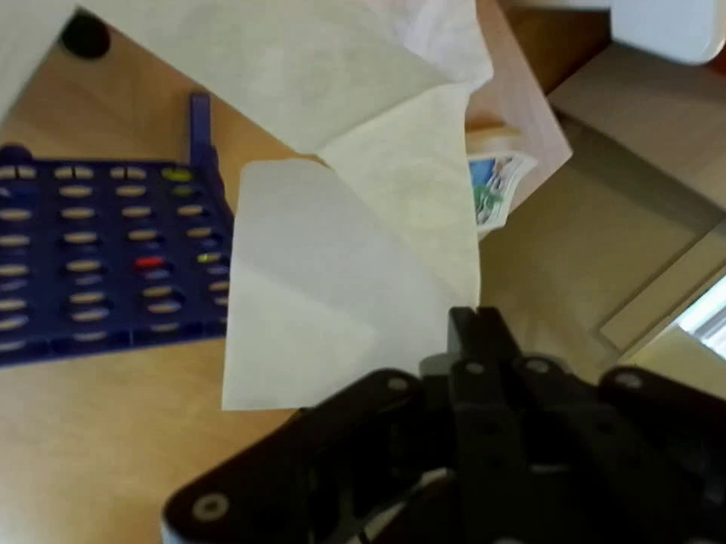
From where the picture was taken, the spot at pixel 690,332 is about 105.1 cm away.
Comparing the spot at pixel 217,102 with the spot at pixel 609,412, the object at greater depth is the spot at pixel 217,102.
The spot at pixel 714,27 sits 43.8 cm from the camera.
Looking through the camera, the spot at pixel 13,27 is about 25.4 cm away.
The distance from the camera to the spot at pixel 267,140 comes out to 50.9 cm.
